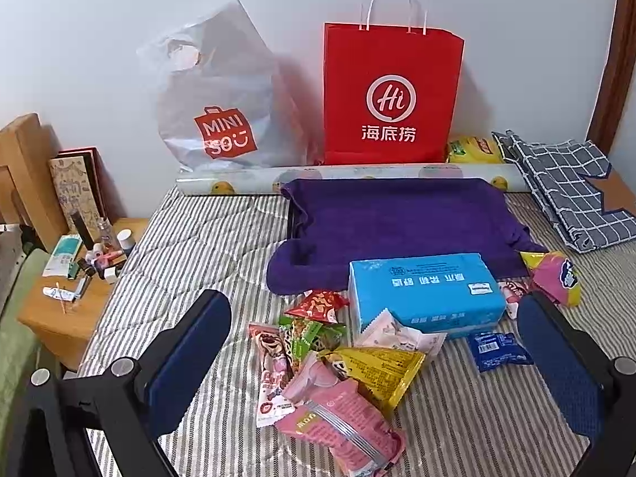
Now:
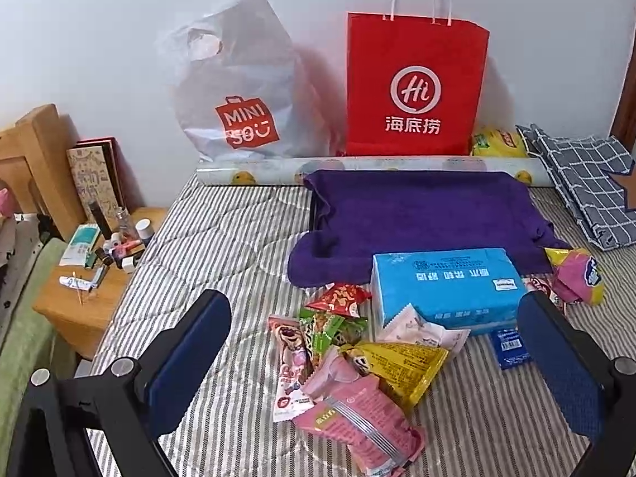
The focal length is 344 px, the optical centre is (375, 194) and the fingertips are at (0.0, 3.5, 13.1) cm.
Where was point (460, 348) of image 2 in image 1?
[438, 352]
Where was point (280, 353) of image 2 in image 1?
[260, 359]
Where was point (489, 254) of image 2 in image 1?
[465, 259]
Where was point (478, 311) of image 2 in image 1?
[454, 315]
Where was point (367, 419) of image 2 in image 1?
[347, 422]
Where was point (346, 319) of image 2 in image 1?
[324, 325]
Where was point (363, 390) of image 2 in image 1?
[342, 394]
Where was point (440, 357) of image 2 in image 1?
[418, 360]
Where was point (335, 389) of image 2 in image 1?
[315, 393]
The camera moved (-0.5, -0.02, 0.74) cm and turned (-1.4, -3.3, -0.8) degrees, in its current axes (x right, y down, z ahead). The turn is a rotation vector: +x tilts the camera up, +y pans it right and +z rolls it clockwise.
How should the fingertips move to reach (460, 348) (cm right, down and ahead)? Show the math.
Same point in image 1: (438, 352)
Lens distortion: too large to triangulate
Estimated depth ≈ 29.4 cm
Right of the camera ≈ 8.1 cm
Down from the camera ≈ 14.6 cm
Offset = (right, down, depth) - fingertips = (8.1, 14.6, 29.4) - (0.0, 3.5, 13.1) = (8.1, 11.1, 16.3) cm
Between the fingers? no
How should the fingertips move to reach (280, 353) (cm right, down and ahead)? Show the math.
Same point in image 1: (260, 359)
Lens distortion: too large to triangulate
Estimated depth ≈ 28.8 cm
Right of the camera ≈ -8.9 cm
Down from the camera ≈ 14.9 cm
Offset = (right, down, depth) - fingertips = (-8.9, 14.9, 28.8) - (0.0, 3.5, 13.1) = (-8.9, 11.4, 15.7) cm
Between the fingers? no
